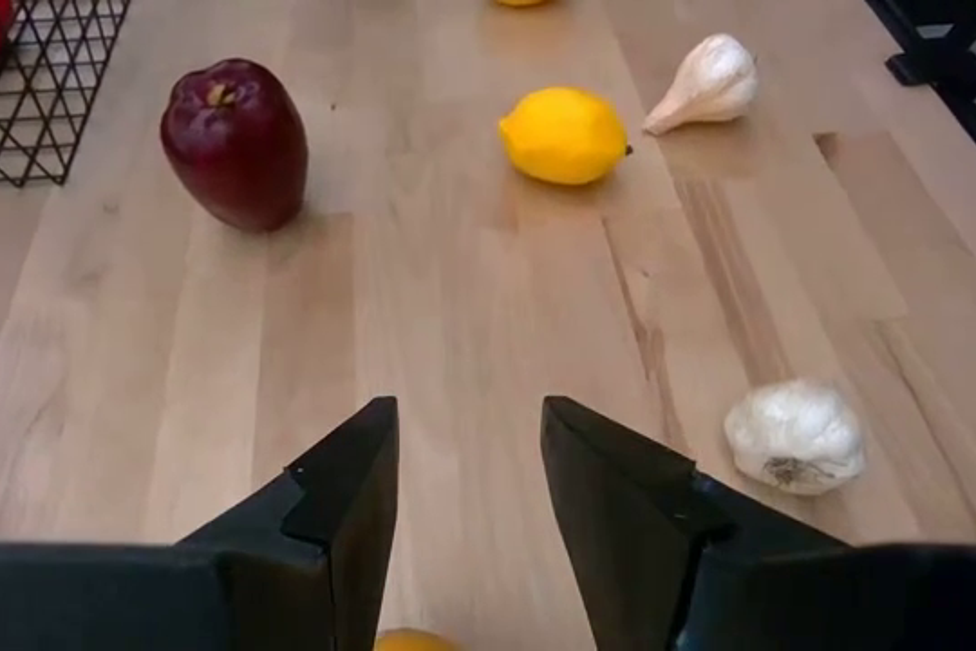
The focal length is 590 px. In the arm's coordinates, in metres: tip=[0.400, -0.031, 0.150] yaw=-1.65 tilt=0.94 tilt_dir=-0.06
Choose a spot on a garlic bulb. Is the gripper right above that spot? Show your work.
Garlic bulb: pixel (794, 431)
Where the gripper would land: (457, 590)
Gap right in the image ≈ 0.130 m
Gap up in the image ≈ 0.047 m
Image right, in the arm's axes = (cos(yaw), sin(yaw)) = (cos(-1.65), sin(-1.65)) = (-0.079, -0.997)
Image up, in the arm's axes = (-sin(yaw), cos(yaw)) = (0.997, -0.079)
Move = gap right × image right + gap up × image up = 0.130 × (-0.079, -0.997) + 0.047 × (0.997, -0.079) = (0.037, -0.133) m
Target = tip + move = (0.400, -0.031) + (0.037, -0.133) = (0.437, -0.164) m
Length of the move = √(0.037² + (-0.133)²) = 0.138 m
Lined up (within 0.02 m)? 0.138 ≥ 0.02, so no
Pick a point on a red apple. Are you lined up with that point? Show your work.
Red apple: pixel (230, 120)
Where the gripper would land: (457, 590)
Gap right in the image ≈ -0.099 m
Gap up in the image ≈ 0.191 m
Image right, in the arm's axes = (cos(yaw), sin(yaw)) = (cos(-1.65), sin(-1.65)) = (-0.079, -0.997)
Image up, in the arm's axes = (-sin(yaw), cos(yaw)) = (0.997, -0.079)
Move = gap right × image right + gap up × image up = -0.099 × (-0.079, -0.997) + 0.191 × (0.997, -0.079) = (0.198, 0.084) m
Target = tip + move = (0.400, -0.031) + (0.198, 0.084) = (0.598, 0.053) m
Length of the move = √(0.198² + 0.084²) = 0.215 m
Lined up (within 0.02 m)? 0.215 ≥ 0.02, so no
